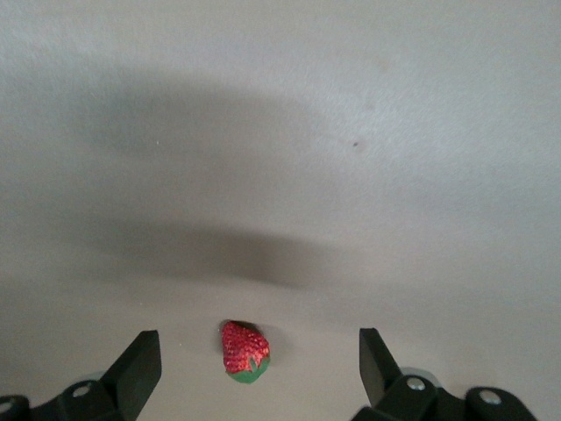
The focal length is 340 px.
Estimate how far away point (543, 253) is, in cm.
21.9
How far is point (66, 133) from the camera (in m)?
0.194
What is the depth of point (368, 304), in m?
0.226
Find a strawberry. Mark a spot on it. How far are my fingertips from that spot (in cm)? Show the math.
Where the fingertips would meet: pixel (260, 335), depth ≈ 16.4 cm
Strawberry: pixel (244, 344), depth ≈ 21.1 cm
Ahead = object depth - fingertip depth = 21.1 - 16.4 = 4.7 cm
Right of the fingertips ≈ -1.3 cm
Down from the fingertips ≈ 2.3 cm
Straight-line distance = √(ahead² + right² + down²) = √(4.7² + (-1.3)² + 2.3²) = 5.4 cm
